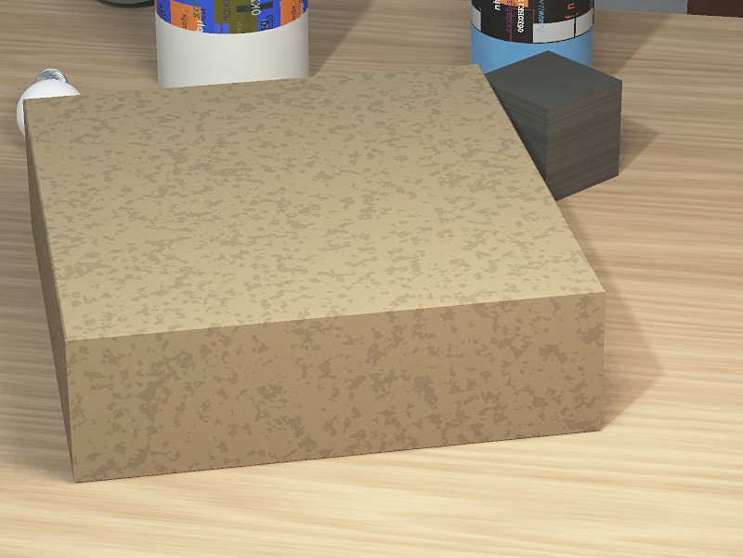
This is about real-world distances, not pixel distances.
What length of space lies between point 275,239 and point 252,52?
0.271 meters

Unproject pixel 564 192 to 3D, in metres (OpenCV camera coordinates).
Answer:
(0.088, -0.040, 1.241)

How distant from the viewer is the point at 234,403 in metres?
1.022

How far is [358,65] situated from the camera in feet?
4.529

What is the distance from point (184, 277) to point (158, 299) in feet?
0.066

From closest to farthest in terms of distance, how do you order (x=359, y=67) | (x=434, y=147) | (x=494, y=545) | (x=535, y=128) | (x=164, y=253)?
(x=494, y=545), (x=164, y=253), (x=434, y=147), (x=535, y=128), (x=359, y=67)

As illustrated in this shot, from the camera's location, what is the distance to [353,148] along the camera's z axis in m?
1.143

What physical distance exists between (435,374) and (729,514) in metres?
0.123

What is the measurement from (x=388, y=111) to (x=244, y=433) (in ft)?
0.674

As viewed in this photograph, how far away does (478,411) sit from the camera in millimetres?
1043

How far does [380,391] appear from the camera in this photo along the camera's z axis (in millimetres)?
1031

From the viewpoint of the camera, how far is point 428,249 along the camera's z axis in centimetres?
105.9

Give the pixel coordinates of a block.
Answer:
(563, 119)

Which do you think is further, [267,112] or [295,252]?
[267,112]

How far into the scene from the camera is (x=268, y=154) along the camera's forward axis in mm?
1137

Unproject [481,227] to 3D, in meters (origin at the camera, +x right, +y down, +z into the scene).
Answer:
(0.044, -0.020, 1.076)

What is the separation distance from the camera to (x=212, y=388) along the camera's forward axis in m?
1.017
